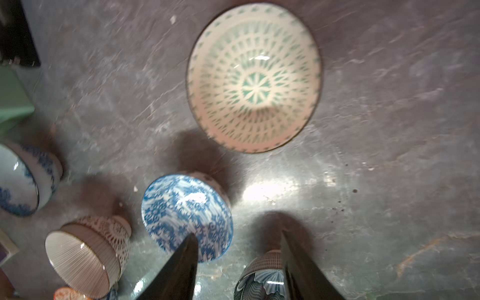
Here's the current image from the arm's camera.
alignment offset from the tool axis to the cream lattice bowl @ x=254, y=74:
right: 1.8 centimeters, then up: 7.1 centimeters
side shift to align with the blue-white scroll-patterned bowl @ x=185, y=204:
left: 7.8 centimeters
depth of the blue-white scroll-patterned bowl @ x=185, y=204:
25.1 centimeters
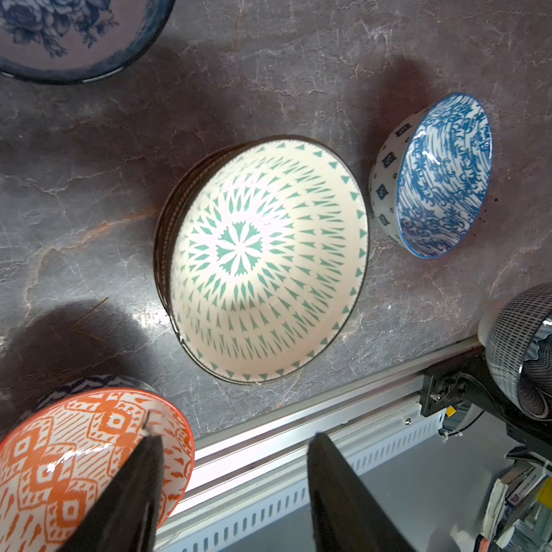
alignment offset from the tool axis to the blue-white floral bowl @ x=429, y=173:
right: 18.5 centimeters, then up: 3.5 centimeters
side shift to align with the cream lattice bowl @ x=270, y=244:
right: 2.4 centimeters
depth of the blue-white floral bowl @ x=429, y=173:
29.4 centimeters
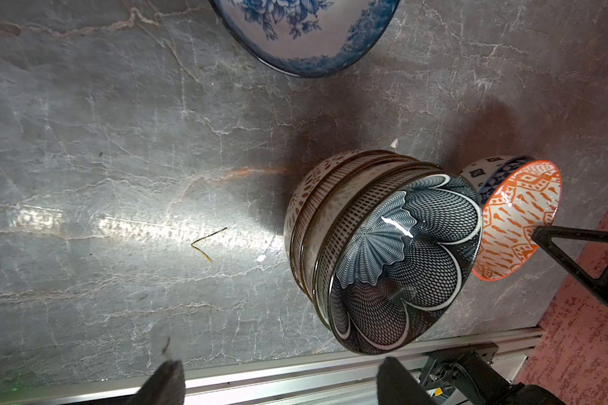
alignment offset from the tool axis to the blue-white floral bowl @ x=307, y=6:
right: 1.8 centimeters, then up: 11.1 centimeters
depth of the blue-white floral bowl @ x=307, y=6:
18.4 centimeters
